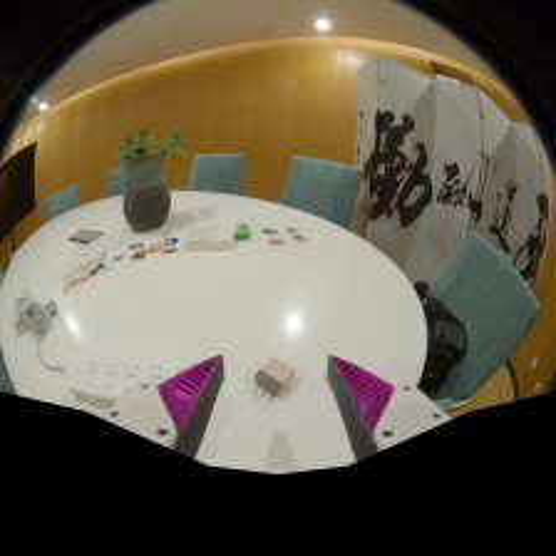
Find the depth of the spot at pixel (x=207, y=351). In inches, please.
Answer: 12.8
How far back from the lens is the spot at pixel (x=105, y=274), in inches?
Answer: 18.2
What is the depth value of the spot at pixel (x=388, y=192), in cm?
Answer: 117.2
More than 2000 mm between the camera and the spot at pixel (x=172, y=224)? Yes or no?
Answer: no
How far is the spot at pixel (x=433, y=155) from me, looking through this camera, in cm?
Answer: 94.8
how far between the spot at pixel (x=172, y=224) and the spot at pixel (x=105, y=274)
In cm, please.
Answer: 35.4
